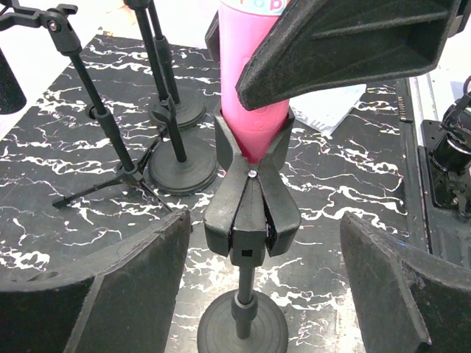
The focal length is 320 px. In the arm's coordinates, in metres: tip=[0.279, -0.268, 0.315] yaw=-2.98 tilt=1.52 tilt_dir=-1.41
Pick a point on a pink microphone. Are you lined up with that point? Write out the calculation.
Pink microphone: pixel (247, 15)
Spot straight below the gripper: (263, 217)
Error right in the picture ≈ -0.009 m
Error up in the picture ≈ 0.038 m
Picture right, in the arm's axes = (cos(yaw), sin(yaw)) = (cos(-2.98), sin(-2.98)) = (-0.987, -0.161)
Picture up, in the arm's axes = (-sin(yaw), cos(yaw)) = (0.161, -0.987)
Move = error right × picture right + error up × picture up = -0.009 × (-0.987, -0.161) + 0.038 × (0.161, -0.987) = (0.015, -0.036) m
Target = tip + move = (0.279, -0.268) + (0.015, -0.036) = (0.294, -0.304) m
Distance to move = √(0.015² + (-0.036)²) = 0.039 m
Lined up (within 0.02 m)? 0.039 ≥ 0.02, so no
